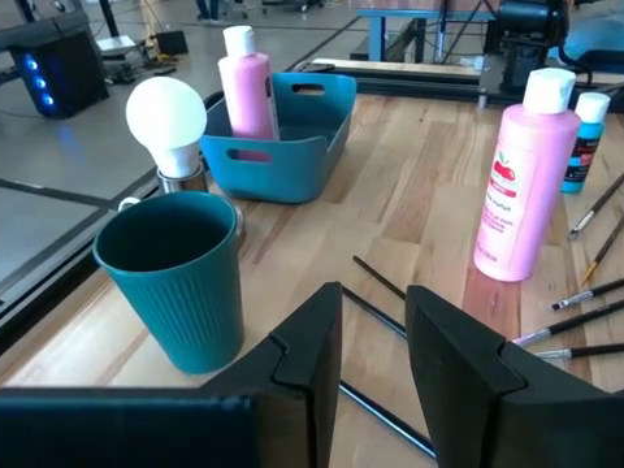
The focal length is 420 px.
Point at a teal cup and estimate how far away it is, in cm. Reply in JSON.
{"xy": [167, 245], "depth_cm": 28.7}
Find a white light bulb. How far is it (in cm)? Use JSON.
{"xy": [167, 116], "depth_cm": 31.0}
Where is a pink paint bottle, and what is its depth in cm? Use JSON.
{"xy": [538, 125], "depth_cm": 26.8}
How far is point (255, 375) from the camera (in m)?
0.062
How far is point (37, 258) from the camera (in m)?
1.791
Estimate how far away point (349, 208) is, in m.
0.441
